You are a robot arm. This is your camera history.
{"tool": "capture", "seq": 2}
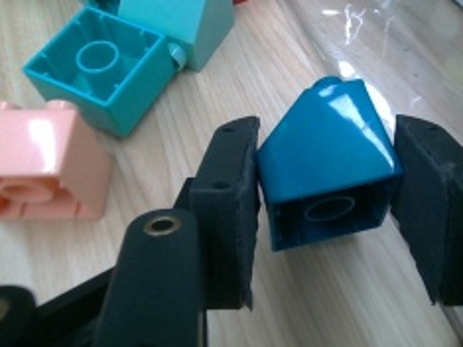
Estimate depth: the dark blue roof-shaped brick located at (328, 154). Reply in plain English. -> Relative to the camera, the dark blue roof-shaped brick located at (328, 154) sits at a depth of 8.4 cm.
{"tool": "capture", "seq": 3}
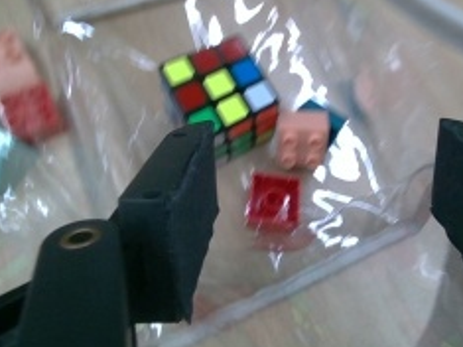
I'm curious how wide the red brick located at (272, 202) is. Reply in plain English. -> The breadth of the red brick located at (272, 202) is about 3.2 cm.
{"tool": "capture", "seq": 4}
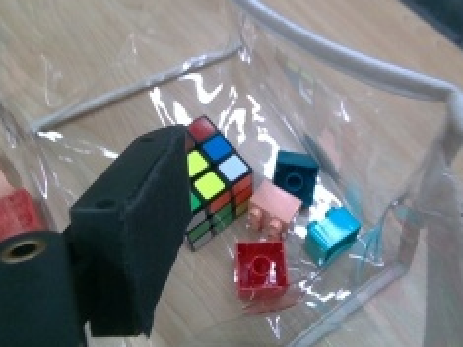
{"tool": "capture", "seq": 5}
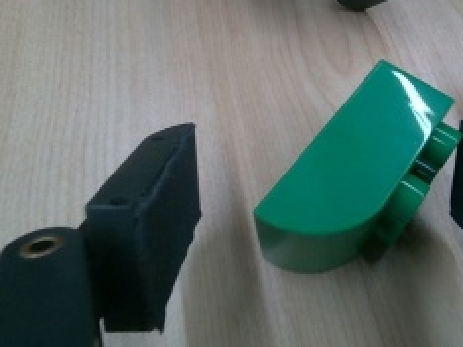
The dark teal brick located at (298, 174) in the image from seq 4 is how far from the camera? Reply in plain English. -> The dark teal brick located at (298, 174) in the image from seq 4 has a depth from the camera of 31.1 cm.
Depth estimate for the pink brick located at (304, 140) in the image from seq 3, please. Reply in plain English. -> The pink brick located at (304, 140) in the image from seq 3 lies at roughly 28.1 cm from the camera.
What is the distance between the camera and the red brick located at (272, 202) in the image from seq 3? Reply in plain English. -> The red brick located at (272, 202) in the image from seq 3 appears at a camera distance of 27.4 cm.
